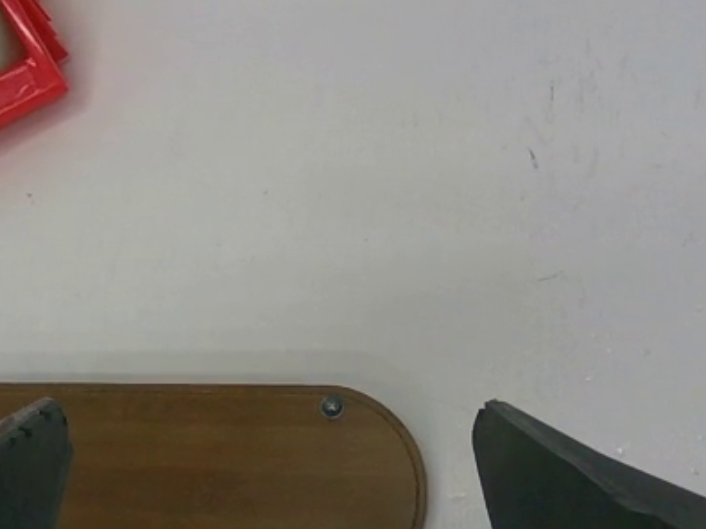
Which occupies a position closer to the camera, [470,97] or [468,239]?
[468,239]

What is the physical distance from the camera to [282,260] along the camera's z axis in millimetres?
394

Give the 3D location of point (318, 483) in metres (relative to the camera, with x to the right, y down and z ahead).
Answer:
(-0.016, 0.100, 0.313)

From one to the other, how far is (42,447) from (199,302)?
0.272 meters

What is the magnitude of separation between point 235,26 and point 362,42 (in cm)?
9.1

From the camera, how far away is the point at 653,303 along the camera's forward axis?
1.131 feet

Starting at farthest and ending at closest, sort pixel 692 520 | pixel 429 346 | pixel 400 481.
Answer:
pixel 429 346 → pixel 400 481 → pixel 692 520

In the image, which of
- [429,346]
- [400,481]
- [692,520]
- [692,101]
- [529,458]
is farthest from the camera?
[692,101]

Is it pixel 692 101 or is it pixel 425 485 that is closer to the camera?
pixel 425 485

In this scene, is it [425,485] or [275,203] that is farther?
[275,203]

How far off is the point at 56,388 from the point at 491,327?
0.233m

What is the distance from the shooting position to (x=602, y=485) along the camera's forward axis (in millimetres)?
98

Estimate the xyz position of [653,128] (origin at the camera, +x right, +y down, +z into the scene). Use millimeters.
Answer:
(153, -69, 383)

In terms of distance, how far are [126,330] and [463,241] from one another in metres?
0.197

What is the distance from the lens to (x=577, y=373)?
0.338 meters

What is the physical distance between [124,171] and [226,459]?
0.214 metres

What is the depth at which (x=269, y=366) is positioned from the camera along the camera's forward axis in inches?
14.54

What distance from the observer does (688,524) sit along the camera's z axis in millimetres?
84

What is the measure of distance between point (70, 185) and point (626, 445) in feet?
1.183

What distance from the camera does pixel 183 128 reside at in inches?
17.66

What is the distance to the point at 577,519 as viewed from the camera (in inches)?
3.99

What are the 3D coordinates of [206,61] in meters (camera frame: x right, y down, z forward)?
(-0.097, -0.133, 0.467)

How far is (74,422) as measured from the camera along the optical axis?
350 mm
